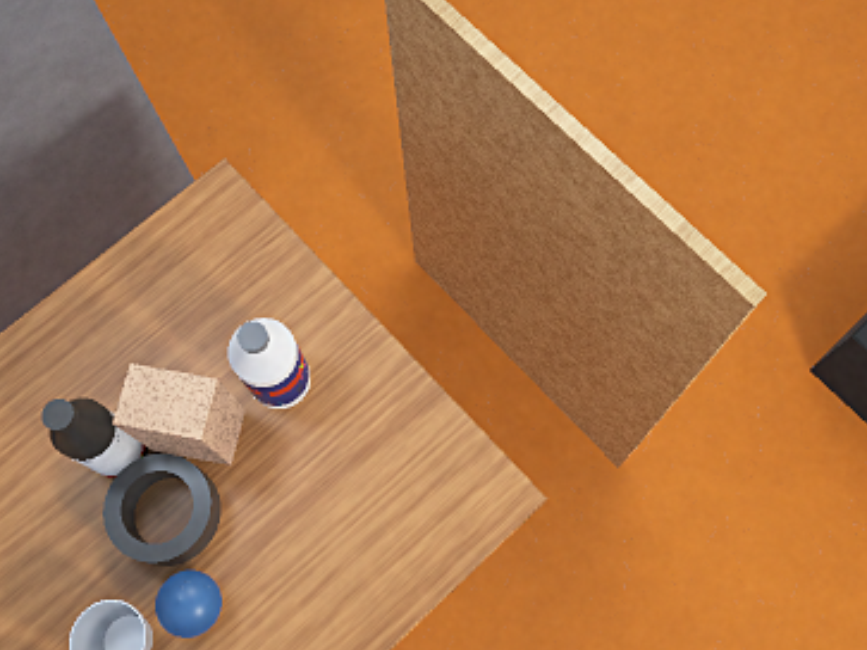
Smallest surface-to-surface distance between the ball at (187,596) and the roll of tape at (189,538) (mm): 14 mm
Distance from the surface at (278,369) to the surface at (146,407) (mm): 133 mm
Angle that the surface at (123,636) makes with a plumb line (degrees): 89 degrees
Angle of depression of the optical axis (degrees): 72 degrees
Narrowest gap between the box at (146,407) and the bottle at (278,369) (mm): 18 mm
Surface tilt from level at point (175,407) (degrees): 0 degrees
